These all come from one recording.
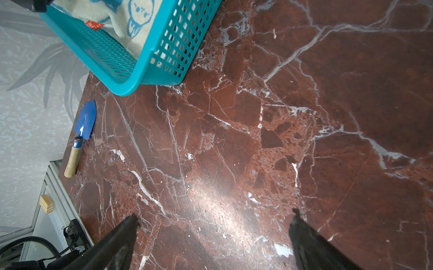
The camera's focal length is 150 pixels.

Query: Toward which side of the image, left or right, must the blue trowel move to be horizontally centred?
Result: right
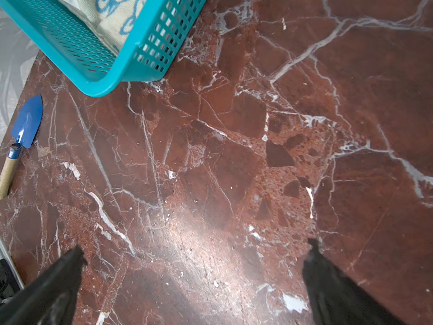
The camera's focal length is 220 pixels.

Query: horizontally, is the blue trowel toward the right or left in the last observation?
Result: left
